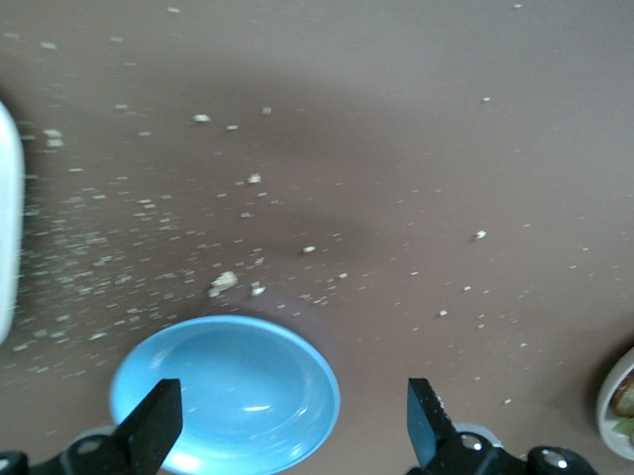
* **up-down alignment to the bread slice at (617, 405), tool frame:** Down 5 in
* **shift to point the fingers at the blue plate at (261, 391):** Left 2 in, then down 4 in
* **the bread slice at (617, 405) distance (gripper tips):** 15 in
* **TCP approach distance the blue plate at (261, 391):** 7 in
